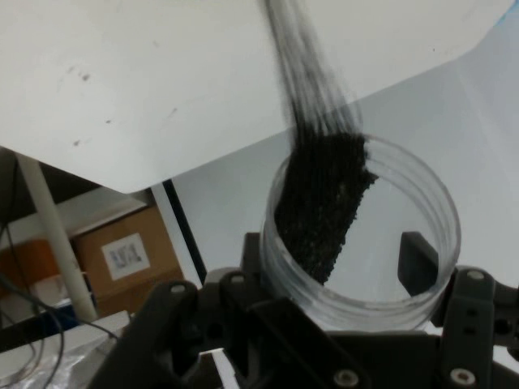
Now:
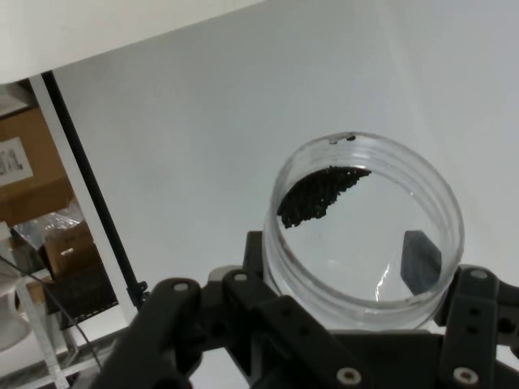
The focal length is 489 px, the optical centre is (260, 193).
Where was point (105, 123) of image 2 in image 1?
[212, 217]
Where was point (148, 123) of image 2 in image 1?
[250, 215]
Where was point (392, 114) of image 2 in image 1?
[491, 194]
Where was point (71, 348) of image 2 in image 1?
out of view
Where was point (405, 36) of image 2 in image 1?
[496, 117]
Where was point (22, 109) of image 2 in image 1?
[141, 208]
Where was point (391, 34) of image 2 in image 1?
[481, 117]
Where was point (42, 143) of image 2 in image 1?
[158, 237]
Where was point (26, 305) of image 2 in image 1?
out of view
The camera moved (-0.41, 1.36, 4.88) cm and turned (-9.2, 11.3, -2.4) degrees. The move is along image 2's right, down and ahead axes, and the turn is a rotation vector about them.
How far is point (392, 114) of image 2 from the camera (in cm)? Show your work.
Same point in image 1: (491, 194)
Lens distortion: small
Corrected for the turn = (491, 194) rotated by (9.2, -11.3, 2.4) degrees = (385, 124)
Shift in y = 124 - 114 = 10 px
Pixels from centre = 124 - 193 = -69 px
Depth = (focal length · move down - pixels from centre · move ahead) / shift = (489 · 1.36 - (-69) · 4.88) / 10 = (665.04 - (-336.72)) / 10 = 1001.76 / 10 = 100.2 cm
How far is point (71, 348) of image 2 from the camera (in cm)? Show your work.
Same point in image 1: out of view, so can't triangulate
Estimated depth ≈ 236.5 cm
